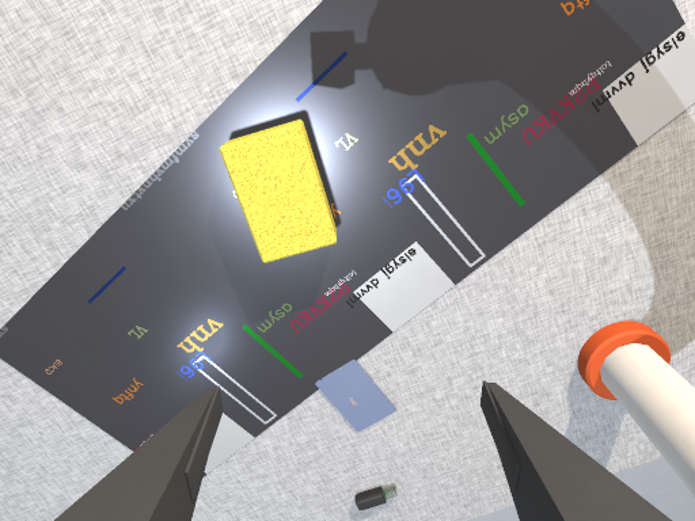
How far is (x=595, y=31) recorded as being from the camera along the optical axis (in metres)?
0.401

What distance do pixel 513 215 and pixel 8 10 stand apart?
1.525 ft

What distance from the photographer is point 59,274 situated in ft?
1.547

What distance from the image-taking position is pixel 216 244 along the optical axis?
46.4 cm

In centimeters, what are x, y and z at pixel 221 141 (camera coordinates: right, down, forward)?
(-11.2, -10.6, 42.7)

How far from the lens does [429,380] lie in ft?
1.753

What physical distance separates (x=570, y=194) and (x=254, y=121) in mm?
301

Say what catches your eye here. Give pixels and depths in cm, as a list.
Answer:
- card (356, 395): 53.7 cm
- plug (373, 497): 58.1 cm
- sponge (280, 190): 40.7 cm

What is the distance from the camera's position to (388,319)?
501 mm

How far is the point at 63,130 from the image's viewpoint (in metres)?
0.421

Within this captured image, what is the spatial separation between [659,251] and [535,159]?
168 millimetres

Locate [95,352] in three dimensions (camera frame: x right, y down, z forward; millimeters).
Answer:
(-266, 97, 506)

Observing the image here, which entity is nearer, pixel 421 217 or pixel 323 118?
pixel 323 118

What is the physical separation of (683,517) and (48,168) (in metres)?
2.229

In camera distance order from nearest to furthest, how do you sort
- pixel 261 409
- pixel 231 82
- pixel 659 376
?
pixel 231 82, pixel 659 376, pixel 261 409

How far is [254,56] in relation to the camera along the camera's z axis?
0.402 meters

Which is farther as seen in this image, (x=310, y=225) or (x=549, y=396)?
(x=549, y=396)

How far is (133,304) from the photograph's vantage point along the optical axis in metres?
0.486
